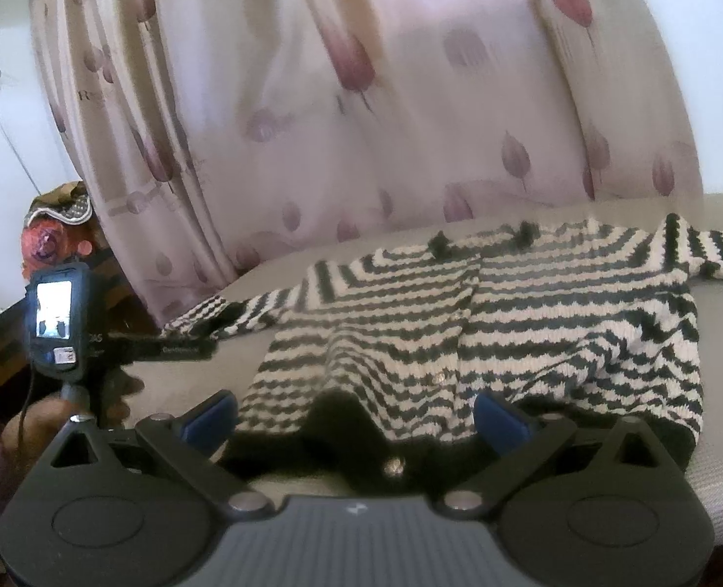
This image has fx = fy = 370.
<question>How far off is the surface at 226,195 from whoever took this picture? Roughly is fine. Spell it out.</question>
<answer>Eighty-two centimetres</answer>
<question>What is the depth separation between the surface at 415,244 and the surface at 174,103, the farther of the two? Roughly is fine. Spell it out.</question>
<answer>Fifteen centimetres</answer>
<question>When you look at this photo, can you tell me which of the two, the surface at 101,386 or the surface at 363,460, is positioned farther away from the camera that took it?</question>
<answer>The surface at 101,386</answer>
